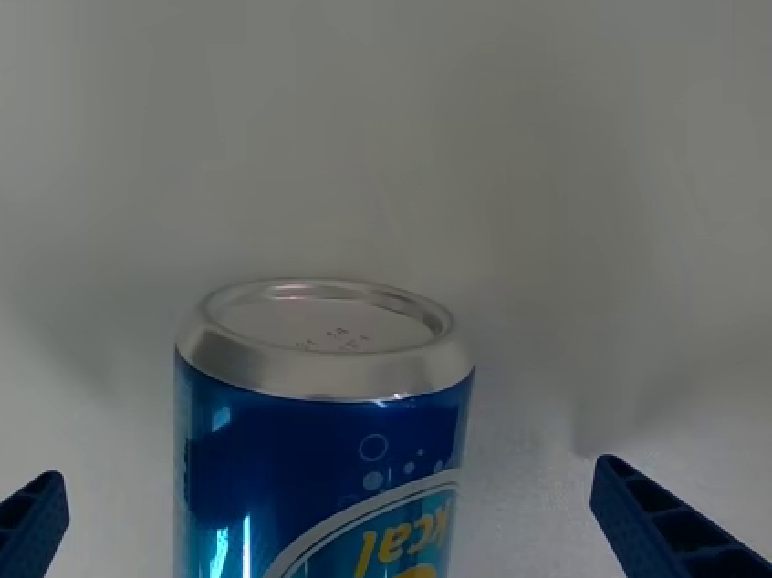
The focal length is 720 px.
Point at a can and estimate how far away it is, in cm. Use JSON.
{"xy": [325, 569], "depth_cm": 11.1}
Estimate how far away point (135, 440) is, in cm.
17.3
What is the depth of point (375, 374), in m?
0.107
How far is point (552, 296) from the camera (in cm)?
14.4
